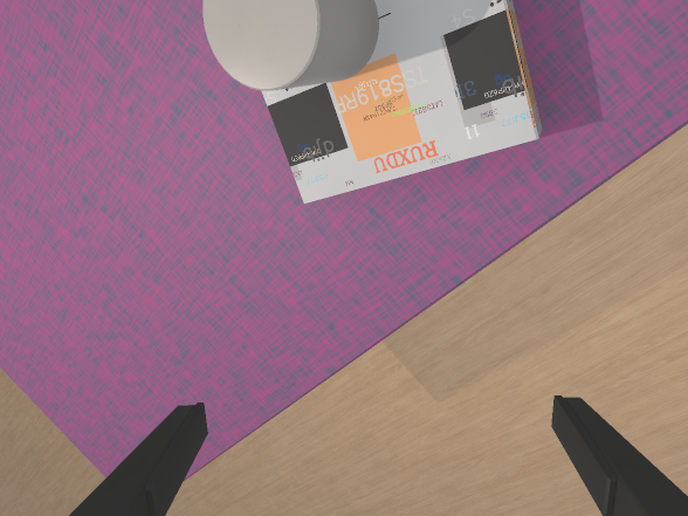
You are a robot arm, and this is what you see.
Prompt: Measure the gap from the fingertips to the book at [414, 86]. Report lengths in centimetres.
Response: 16.3 centimetres.

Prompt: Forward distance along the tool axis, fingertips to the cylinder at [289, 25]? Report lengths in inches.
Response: 3.3 inches.

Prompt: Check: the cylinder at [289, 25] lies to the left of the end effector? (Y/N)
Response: Y.

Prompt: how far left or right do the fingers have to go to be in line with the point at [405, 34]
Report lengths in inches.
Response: 0.5 inches right.

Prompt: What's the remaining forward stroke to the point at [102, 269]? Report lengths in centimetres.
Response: 28.6 centimetres.

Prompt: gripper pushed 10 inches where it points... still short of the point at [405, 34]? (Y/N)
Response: N.

